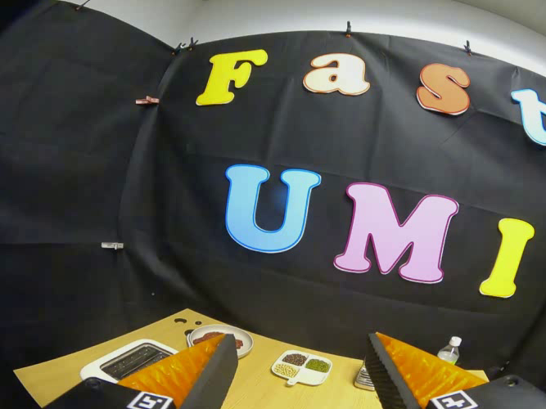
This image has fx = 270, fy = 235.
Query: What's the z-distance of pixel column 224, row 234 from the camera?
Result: Approximately 904mm.
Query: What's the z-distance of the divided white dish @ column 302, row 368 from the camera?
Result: Approximately 579mm.
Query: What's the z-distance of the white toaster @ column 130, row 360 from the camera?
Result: Approximately 342mm.
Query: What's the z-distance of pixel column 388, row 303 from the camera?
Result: Approximately 697mm.
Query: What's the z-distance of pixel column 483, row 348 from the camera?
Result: Approximately 555mm.
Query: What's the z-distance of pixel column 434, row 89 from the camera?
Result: Approximately 698mm.
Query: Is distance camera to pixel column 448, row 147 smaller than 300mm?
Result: No.
